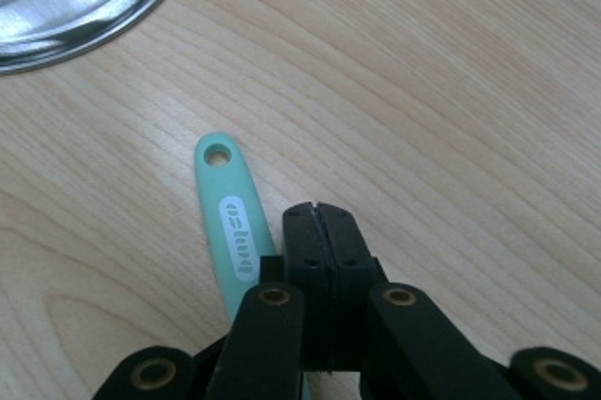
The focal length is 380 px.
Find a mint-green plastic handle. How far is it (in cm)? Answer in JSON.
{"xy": [239, 239], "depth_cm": 10.6}
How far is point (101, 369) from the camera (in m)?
0.10
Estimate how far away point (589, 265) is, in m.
0.12
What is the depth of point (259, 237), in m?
0.10
